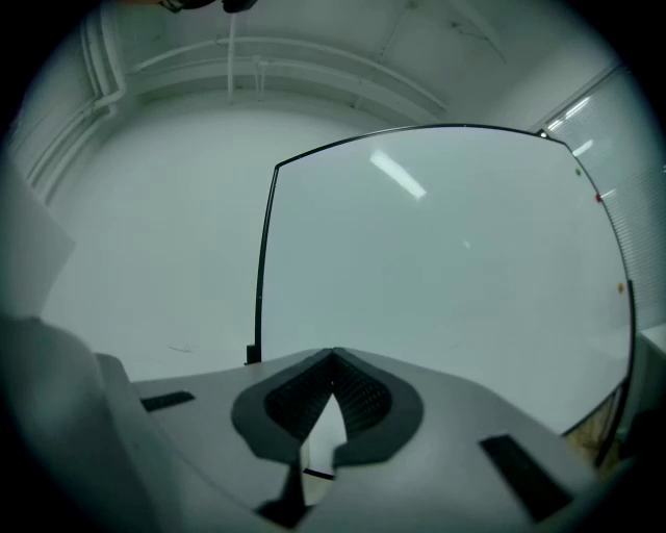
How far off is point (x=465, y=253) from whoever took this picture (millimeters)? Close to 236 millimeters.
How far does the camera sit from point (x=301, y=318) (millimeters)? It's roughly 306 millimeters from the lens.
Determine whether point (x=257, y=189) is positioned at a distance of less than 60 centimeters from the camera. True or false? False.
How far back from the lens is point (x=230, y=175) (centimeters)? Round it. Point (x=230, y=175) sits about 74 centimeters away.
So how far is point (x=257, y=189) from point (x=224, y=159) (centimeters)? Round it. They're about 37 centimeters apart.
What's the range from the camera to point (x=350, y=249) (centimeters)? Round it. Depth: 31 centimeters.
